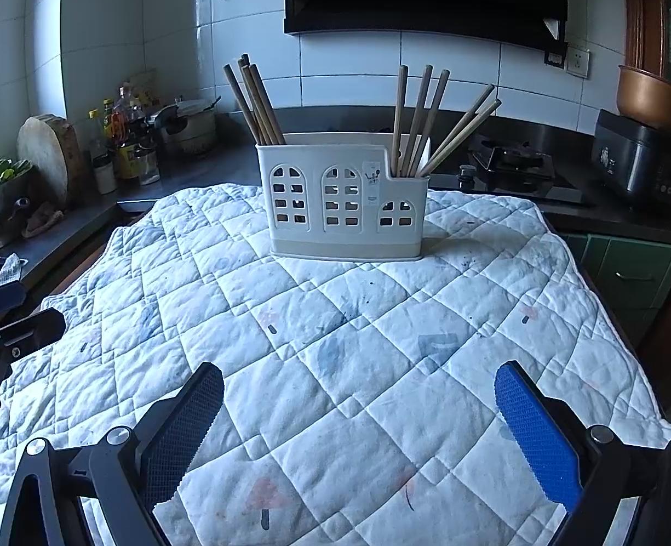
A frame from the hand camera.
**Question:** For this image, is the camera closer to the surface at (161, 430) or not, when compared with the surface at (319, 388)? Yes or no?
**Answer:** yes

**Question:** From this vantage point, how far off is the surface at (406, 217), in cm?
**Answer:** 37.7 cm

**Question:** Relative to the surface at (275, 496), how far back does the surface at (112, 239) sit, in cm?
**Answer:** 29.5 cm

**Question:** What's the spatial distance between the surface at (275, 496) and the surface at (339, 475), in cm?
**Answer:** 4.5 cm

